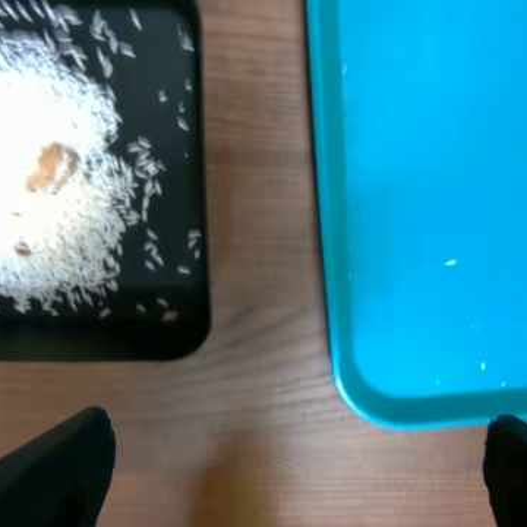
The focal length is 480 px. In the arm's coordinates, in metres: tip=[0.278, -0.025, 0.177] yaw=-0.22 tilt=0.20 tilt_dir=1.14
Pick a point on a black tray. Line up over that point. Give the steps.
Black tray: pixel (5, 335)
Going straight down, the gripper lands at: (286, 241)
Gap right in the picture ≈ -0.165 m
Gap up in the picture ≈ -0.055 m
Picture right, in the arm's axes = (cos(yaw), sin(yaw)) = (cos(-0.22), sin(-0.22)) = (0.976, -0.218)
Picture up, in the arm's axes = (-sin(yaw), cos(yaw)) = (0.218, 0.976)
Move = gap right · picture right + gap up · picture up = -0.165 · (0.976, -0.218) + (-0.055) · (0.218, 0.976) = (-0.173, -0.018) m
Target = tip + move = (0.278, -0.025) + (-0.173, -0.018) = (0.105, -0.043) m
Length of the move = √((-0.173)² + (-0.018)²) = 0.174 m
Already lined up (within 0.02 m)? 0.174 ≥ 0.02, so no
